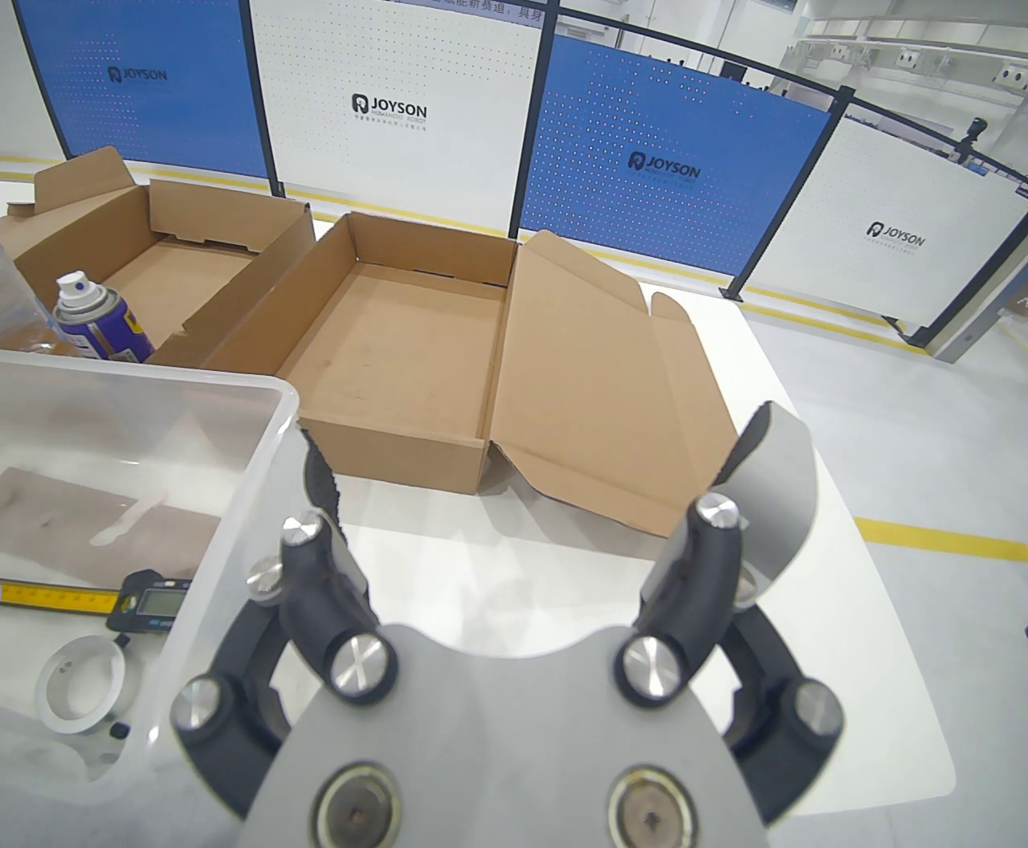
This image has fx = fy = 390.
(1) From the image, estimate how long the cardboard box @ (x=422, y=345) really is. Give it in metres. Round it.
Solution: Approximately 0.48 metres.
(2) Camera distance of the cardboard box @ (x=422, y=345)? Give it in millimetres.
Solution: That's 416 millimetres.
